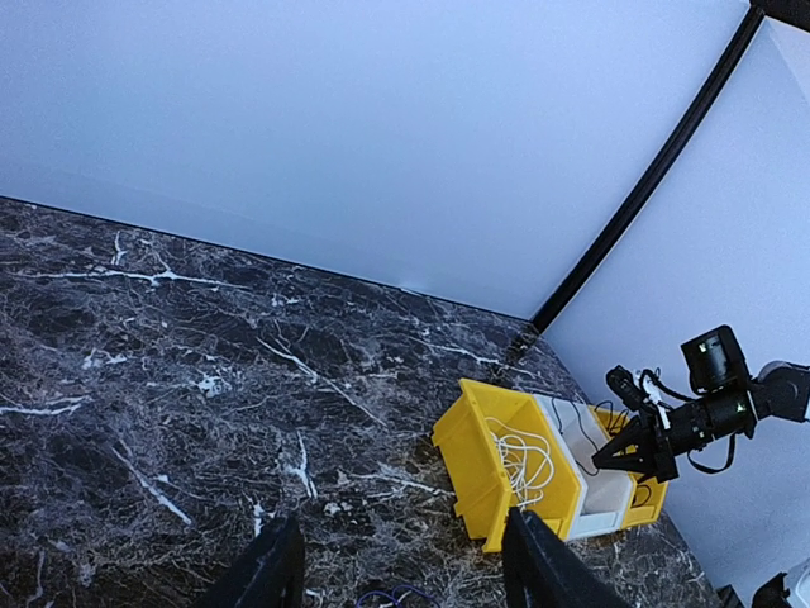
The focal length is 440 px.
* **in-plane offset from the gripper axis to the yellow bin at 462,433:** Right 0.07 m, then down 0.21 m
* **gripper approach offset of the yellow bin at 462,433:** 0.28 m
